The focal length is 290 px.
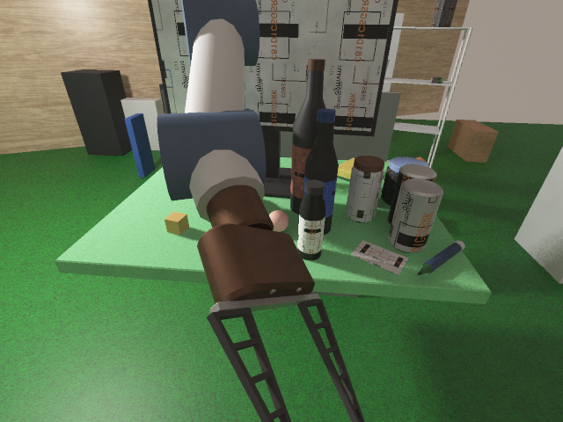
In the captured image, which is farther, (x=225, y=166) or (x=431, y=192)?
(x=431, y=192)

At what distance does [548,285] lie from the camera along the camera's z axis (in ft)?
5.109

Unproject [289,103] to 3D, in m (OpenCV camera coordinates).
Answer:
(0.019, -0.247, 0.666)

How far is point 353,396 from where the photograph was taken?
0.754ft

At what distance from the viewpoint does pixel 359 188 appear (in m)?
0.572

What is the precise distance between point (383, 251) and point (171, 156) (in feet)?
1.328

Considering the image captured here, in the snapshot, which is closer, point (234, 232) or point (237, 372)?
point (237, 372)

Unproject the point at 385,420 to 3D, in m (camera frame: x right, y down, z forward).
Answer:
(0.355, 0.715, 0.992)

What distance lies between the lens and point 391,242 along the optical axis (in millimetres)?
541

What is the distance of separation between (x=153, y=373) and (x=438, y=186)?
3.900 ft

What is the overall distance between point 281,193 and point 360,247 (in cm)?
24.4

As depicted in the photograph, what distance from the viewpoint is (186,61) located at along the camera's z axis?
0.656 meters

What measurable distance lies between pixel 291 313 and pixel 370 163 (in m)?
1.007

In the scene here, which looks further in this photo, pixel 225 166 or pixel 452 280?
pixel 452 280

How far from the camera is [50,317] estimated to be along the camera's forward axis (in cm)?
133.1

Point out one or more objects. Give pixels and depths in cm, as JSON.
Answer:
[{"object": "bottle", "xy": [324, 162], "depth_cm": 49.8}, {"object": "block", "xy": [177, 222], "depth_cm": 55.2}, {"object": "jar", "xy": [364, 188], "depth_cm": 56.7}, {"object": "ball", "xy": [279, 220], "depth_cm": 55.3}]

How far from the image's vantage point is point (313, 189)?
44.3cm

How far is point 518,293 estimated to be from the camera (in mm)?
1505
